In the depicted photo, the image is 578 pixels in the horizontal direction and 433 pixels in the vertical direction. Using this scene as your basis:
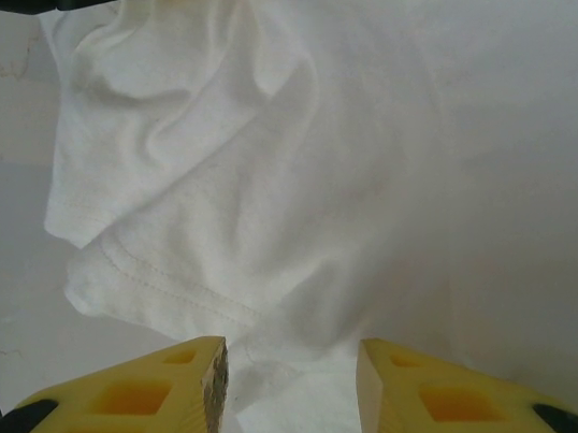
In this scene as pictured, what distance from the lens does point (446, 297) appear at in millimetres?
113

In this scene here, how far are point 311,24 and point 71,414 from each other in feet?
0.412

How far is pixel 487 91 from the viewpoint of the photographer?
10.9 centimetres

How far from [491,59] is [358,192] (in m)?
0.050

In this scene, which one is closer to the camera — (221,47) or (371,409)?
(371,409)

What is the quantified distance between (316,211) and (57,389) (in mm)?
85

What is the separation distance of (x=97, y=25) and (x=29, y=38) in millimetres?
107

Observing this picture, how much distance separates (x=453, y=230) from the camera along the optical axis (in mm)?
113

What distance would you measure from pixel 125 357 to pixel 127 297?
1.98 inches

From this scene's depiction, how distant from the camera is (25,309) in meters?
0.235

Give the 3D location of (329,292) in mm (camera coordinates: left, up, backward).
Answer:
(-12, -23, -127)

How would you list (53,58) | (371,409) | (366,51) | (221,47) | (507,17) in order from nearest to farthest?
(371,409) < (507,17) < (366,51) < (221,47) < (53,58)

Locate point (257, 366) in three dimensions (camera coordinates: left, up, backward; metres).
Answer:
(0.010, -0.049, -0.140)

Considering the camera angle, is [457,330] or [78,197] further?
[78,197]

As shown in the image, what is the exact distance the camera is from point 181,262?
0.148 m

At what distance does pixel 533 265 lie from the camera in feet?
0.337

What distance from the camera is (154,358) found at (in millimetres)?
79

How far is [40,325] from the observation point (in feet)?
0.739

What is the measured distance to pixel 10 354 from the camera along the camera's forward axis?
24.3 centimetres

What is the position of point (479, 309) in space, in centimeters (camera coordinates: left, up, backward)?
(-4.9, -2.4, -10.9)

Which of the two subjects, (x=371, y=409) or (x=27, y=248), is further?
(x=27, y=248)

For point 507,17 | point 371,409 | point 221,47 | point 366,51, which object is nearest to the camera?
point 371,409
